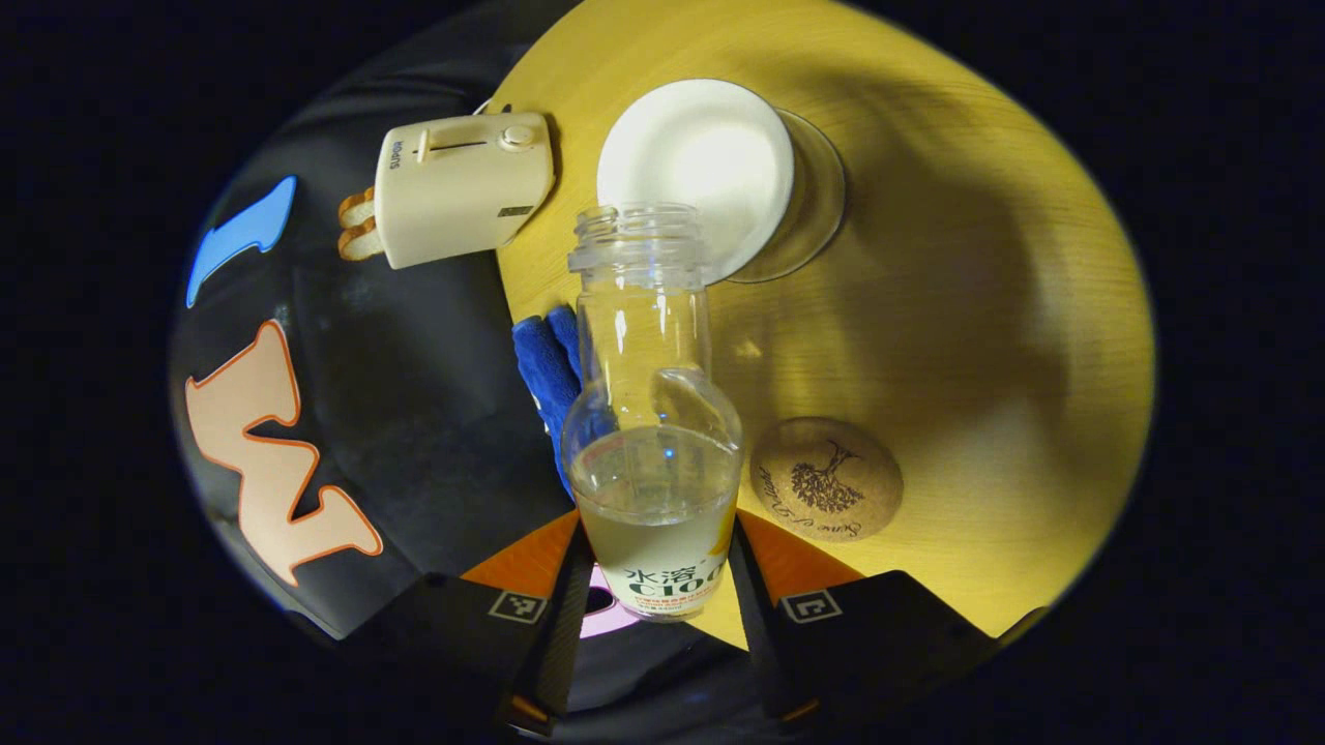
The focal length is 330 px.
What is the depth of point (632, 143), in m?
0.10
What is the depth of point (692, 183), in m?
0.11
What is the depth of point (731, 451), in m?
0.10
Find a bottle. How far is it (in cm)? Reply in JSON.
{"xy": [650, 433], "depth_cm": 8.7}
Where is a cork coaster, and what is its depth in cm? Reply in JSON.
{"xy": [825, 474], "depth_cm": 15.1}
